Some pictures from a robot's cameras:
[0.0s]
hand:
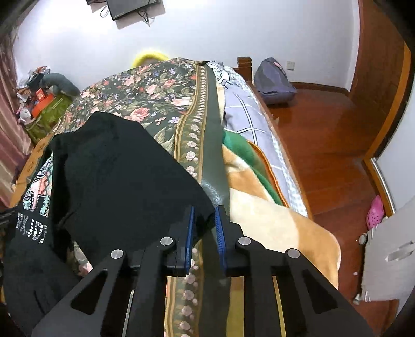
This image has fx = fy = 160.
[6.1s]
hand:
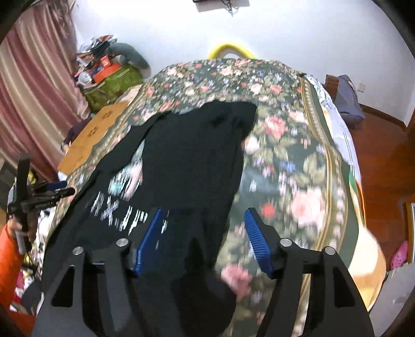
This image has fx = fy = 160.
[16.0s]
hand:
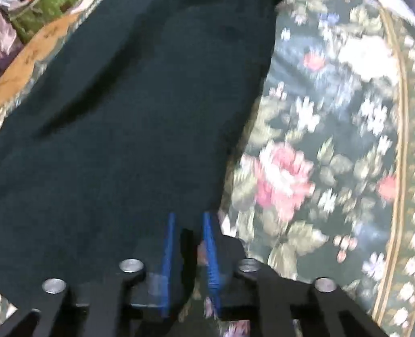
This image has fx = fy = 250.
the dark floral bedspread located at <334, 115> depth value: 183 mm
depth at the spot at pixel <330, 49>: 189 mm
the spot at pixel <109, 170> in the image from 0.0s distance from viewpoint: 188 mm
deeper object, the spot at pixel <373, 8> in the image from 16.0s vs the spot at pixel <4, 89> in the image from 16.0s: the spot at pixel <4, 89> in the image from 16.0s
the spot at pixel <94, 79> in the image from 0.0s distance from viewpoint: 1110 mm
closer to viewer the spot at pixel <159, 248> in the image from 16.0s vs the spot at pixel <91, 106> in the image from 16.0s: the spot at pixel <159, 248> in the image from 16.0s
